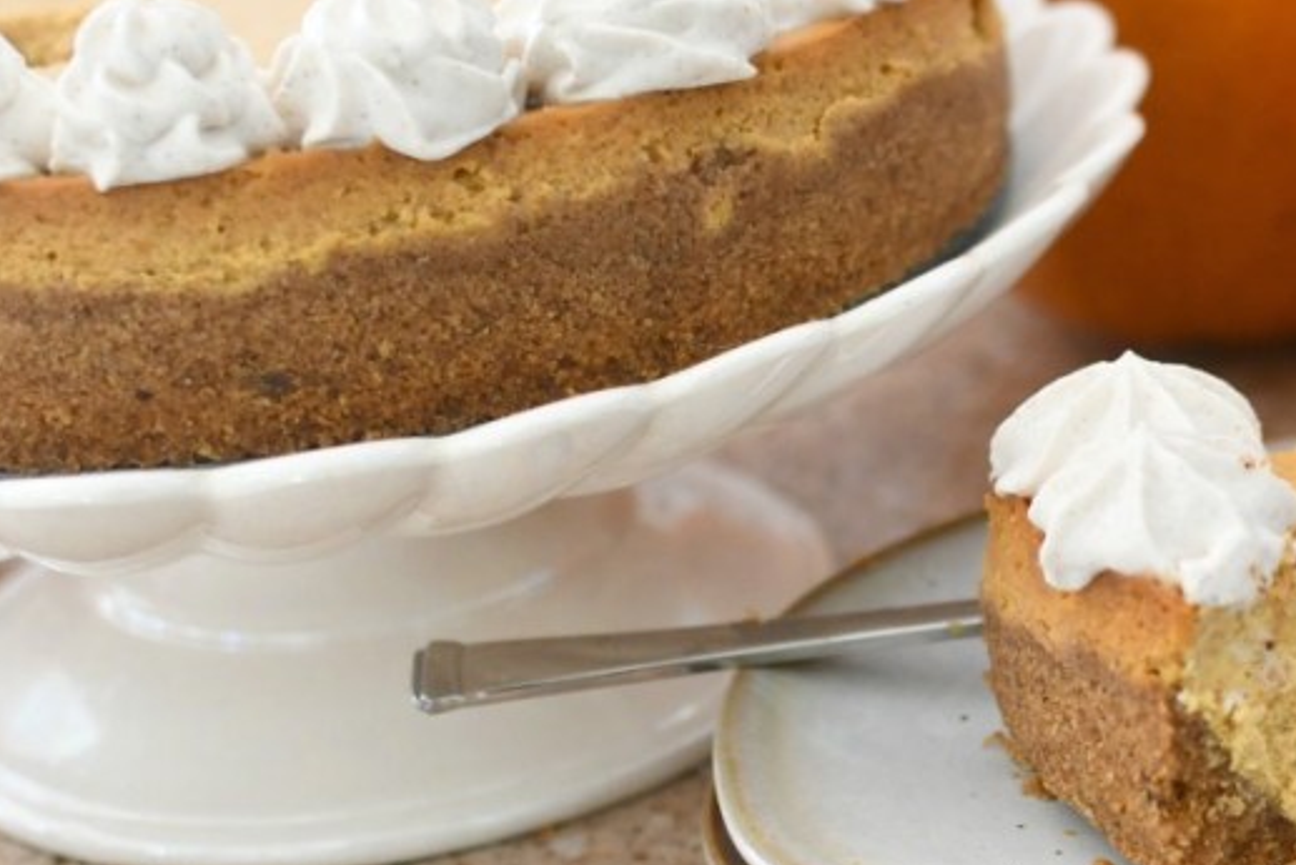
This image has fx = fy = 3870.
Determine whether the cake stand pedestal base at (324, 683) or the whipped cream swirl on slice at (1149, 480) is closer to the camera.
The whipped cream swirl on slice, I think.
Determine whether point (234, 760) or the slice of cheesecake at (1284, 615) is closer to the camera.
The slice of cheesecake at (1284, 615), I think.
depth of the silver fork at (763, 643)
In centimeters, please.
Approximately 54.0 centimeters.
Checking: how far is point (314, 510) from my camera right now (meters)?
Roughly 0.509 meters.
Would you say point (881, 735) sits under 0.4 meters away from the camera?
No
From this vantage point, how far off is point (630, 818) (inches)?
I'd estimate 22.4 inches.
